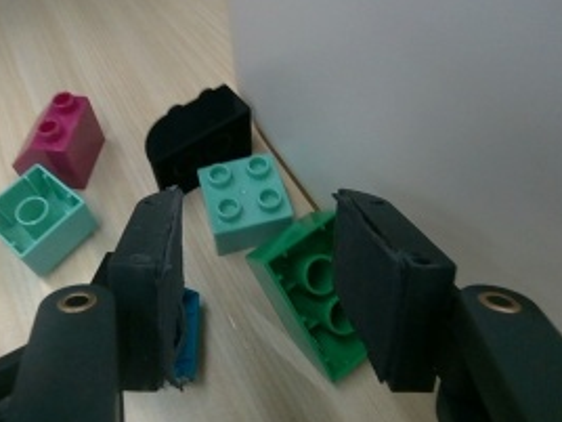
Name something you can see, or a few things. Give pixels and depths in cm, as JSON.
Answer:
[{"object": "mint brick", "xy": [244, 200], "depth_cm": 17.8}, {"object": "green brick", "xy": [305, 292], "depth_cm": 15.7}, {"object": "black brick", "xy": [202, 133], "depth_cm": 17.9}]

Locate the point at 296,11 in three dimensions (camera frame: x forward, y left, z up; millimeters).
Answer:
(126, -4, 55)

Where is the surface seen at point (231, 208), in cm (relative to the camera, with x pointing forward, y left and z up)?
(17.6, 1.9, 0.1)

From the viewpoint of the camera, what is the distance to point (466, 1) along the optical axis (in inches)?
3.06

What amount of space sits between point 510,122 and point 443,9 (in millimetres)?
23

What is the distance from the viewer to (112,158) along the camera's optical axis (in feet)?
0.69

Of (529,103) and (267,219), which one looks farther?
(267,219)

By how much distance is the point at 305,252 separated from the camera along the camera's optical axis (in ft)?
0.51

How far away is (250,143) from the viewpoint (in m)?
0.20

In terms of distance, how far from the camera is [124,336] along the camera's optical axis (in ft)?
0.24

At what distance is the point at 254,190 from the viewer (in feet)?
0.59

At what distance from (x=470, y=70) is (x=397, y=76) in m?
0.02

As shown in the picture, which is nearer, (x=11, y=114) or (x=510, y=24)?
(x=510, y=24)

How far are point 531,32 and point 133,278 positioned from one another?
0.231ft

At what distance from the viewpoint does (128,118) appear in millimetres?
223

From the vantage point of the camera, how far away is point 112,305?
0.07m
